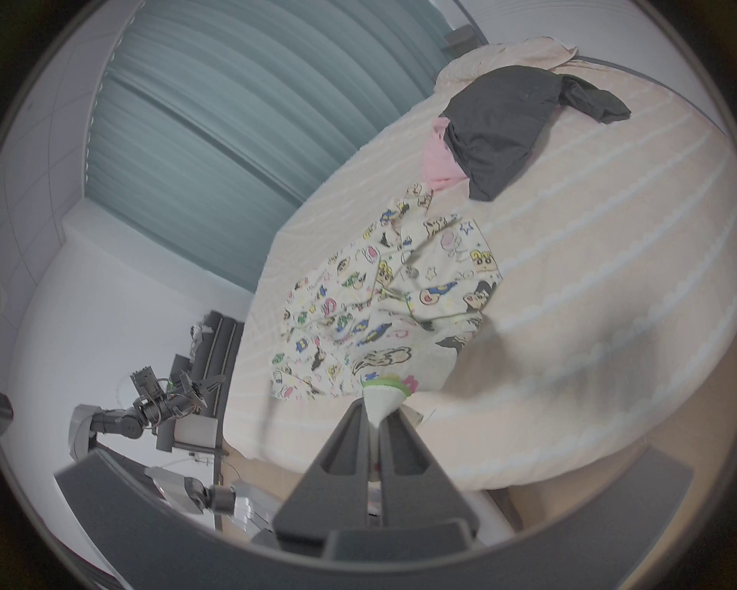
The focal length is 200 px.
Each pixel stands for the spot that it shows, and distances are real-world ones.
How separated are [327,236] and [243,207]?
143.8 cm

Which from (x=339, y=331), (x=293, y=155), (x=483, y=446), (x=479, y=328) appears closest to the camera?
(x=483, y=446)

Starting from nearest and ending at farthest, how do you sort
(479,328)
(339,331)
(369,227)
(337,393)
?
(479,328) → (337,393) → (339,331) → (369,227)

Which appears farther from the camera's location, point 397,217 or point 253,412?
point 253,412

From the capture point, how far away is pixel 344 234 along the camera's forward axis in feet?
2.01

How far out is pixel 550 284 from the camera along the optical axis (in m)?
0.19

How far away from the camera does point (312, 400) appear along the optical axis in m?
0.36

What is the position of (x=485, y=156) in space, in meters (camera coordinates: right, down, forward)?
(0.218, -0.257, 0.290)

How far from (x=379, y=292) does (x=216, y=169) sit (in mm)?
1854

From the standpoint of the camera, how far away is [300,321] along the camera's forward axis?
0.52 metres

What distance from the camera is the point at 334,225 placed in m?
0.70

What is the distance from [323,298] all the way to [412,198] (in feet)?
1.05

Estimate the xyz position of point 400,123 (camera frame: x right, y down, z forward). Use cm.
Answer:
(16.7, -89.3, 82.9)

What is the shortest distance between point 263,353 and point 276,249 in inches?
32.13

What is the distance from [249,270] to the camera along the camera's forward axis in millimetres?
2218

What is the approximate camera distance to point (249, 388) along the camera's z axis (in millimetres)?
608

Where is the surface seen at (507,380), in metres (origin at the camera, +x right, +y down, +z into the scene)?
(0.152, 0.093, 0.179)

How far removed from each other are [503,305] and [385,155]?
760mm

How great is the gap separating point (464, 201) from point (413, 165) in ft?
0.92

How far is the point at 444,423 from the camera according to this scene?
0.20 meters

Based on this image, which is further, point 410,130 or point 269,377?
point 410,130

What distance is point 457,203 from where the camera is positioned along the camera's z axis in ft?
1.13

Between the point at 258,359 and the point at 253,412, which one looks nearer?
the point at 253,412
